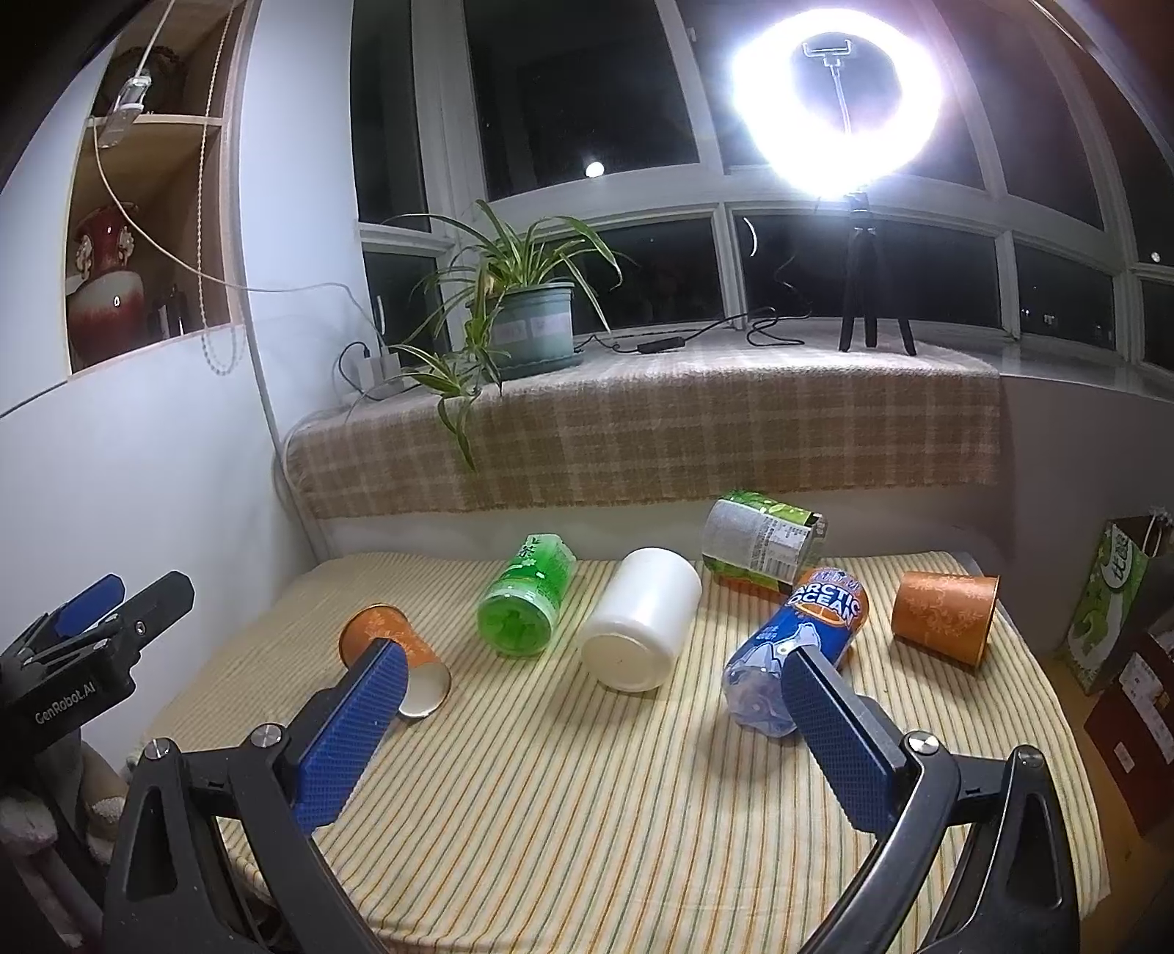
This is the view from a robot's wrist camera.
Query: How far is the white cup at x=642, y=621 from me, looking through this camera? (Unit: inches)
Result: about 11.7 in
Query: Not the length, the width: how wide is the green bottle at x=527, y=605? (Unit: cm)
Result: about 6.1 cm
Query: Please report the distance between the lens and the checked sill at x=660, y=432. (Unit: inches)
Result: about 17.6 in
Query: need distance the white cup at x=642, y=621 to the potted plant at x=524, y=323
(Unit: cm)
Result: about 42.8 cm
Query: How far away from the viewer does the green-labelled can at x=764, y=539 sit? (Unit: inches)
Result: about 14.4 in
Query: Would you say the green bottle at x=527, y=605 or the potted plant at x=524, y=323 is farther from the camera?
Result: the potted plant
